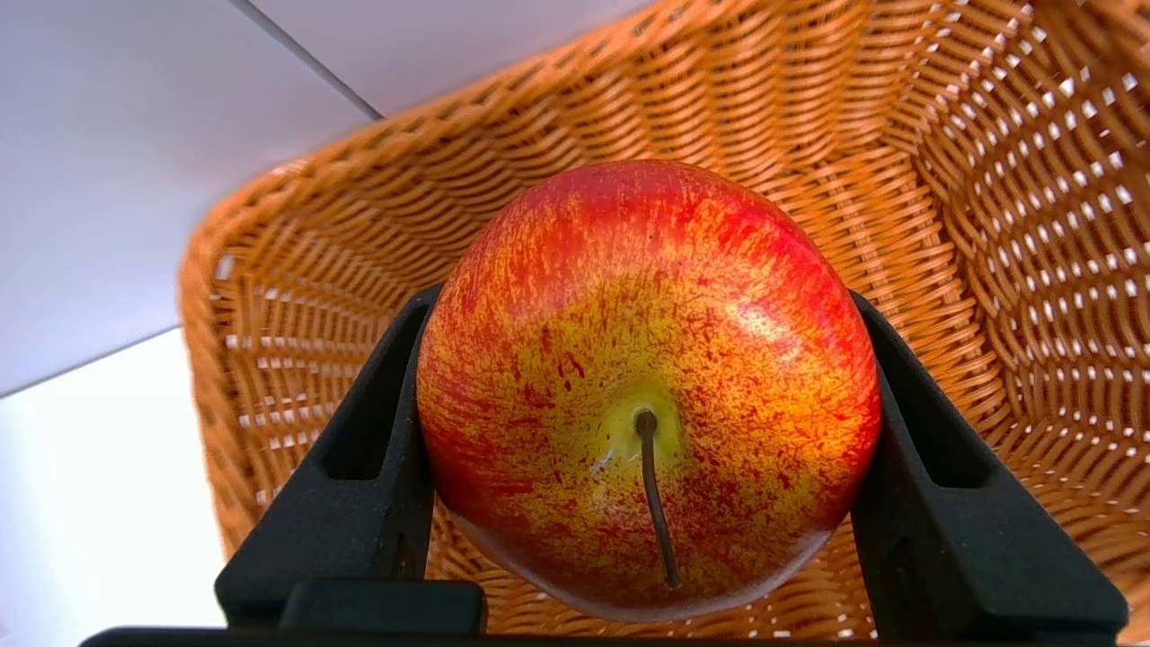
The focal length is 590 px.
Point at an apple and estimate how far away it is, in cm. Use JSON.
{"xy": [649, 374], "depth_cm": 8.3}
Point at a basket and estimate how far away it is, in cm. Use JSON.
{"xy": [932, 122], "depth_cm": 21.3}
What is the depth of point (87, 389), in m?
0.322
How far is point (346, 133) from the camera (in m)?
0.198
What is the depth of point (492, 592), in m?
0.225
